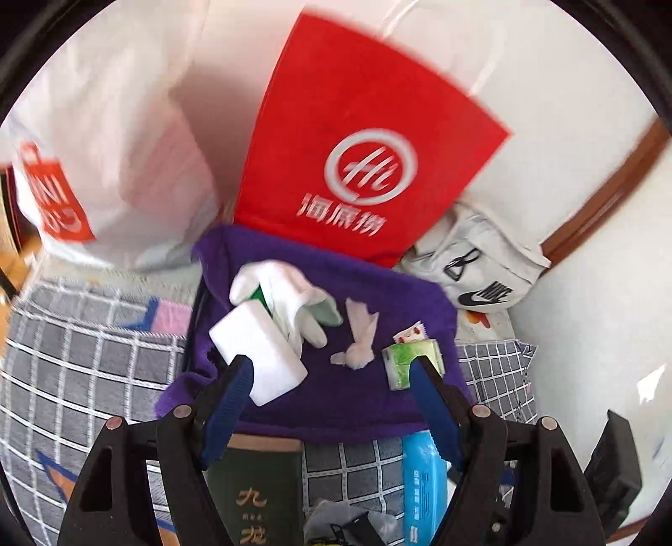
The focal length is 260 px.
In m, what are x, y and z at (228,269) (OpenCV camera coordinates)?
(-0.112, -0.024, 0.264)

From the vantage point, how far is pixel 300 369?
0.690 feet

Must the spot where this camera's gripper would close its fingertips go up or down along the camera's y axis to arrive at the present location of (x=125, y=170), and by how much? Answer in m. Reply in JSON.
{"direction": "up", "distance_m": 0.111}

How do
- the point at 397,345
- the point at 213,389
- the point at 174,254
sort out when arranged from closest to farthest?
the point at 213,389 → the point at 174,254 → the point at 397,345

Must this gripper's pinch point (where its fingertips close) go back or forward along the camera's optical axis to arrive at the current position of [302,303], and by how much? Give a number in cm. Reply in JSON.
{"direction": "forward", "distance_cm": 8.5}

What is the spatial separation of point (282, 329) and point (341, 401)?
105 mm

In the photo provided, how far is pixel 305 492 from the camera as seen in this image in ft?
0.63

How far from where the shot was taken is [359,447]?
0.786ft

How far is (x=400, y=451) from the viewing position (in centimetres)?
25.4

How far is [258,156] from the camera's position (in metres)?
0.21

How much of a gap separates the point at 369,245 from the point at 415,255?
0.12 m

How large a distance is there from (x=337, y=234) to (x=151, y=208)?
0.20 m

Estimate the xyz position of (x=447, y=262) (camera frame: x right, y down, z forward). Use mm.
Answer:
(174, -45, 361)

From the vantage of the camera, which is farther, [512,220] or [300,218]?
[512,220]

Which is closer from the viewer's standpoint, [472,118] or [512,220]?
[472,118]

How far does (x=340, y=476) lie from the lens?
21.5 centimetres

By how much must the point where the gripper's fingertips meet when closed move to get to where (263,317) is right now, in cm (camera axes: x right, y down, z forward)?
(-5.7, -1.3, 7.8)

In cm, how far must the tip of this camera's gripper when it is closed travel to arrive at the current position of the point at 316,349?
14.8

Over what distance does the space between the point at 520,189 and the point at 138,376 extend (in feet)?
2.13

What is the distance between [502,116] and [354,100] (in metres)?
0.28

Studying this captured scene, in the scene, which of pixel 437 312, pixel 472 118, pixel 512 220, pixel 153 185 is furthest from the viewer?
pixel 512 220

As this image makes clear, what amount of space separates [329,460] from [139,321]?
236 millimetres

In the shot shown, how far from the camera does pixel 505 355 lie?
17.61 inches

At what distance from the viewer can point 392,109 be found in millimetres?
169

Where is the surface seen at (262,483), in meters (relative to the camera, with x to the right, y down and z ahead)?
(-0.048, 0.134, 0.139)

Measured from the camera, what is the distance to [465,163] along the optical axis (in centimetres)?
21.4

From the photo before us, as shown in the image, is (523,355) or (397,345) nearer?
(397,345)
